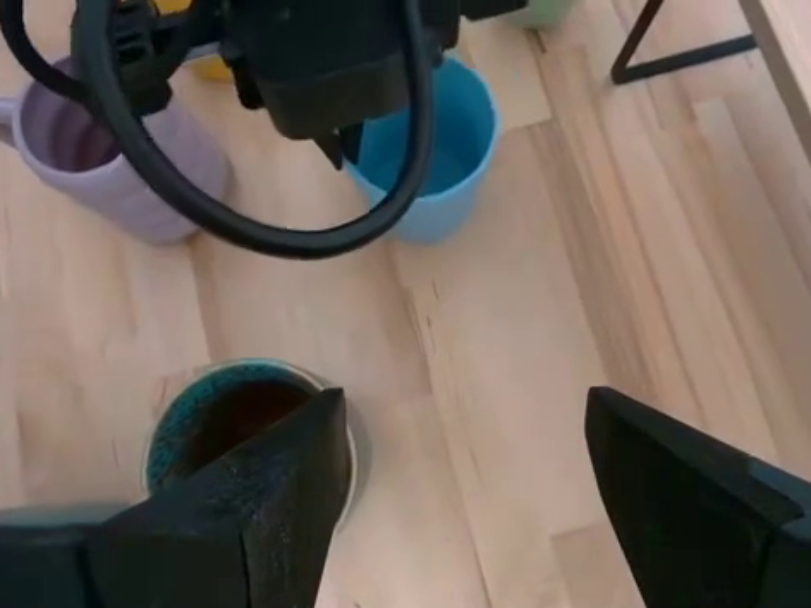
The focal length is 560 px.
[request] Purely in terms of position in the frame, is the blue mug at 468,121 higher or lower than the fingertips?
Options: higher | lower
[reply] higher
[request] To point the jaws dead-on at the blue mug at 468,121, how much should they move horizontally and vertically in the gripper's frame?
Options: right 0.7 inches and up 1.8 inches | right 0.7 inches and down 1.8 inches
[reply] right 0.7 inches and up 1.8 inches
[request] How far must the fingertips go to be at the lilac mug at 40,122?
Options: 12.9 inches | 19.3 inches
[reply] 12.9 inches
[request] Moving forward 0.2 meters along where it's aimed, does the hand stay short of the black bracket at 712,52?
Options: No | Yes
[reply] Yes
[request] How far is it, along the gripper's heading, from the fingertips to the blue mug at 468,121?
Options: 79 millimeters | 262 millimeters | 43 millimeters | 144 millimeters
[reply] 262 millimeters
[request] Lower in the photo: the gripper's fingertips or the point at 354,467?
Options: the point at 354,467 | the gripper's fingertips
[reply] the point at 354,467
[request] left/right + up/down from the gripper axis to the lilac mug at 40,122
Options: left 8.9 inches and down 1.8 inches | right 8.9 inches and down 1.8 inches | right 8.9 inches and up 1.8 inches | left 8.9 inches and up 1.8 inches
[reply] left 8.9 inches and up 1.8 inches
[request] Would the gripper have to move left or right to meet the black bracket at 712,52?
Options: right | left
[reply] right
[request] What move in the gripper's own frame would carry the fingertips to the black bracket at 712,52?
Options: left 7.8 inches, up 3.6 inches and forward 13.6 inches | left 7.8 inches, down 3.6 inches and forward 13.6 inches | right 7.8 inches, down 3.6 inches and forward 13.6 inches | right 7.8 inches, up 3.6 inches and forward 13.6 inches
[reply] right 7.8 inches, up 3.6 inches and forward 13.6 inches
